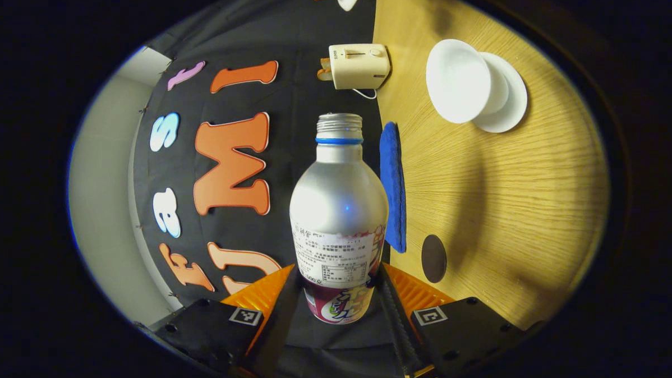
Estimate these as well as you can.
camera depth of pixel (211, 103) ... 451 mm
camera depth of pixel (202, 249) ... 464 mm
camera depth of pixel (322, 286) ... 97 mm
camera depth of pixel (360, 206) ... 84 mm
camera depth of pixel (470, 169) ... 134 mm
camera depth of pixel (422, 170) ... 250 mm
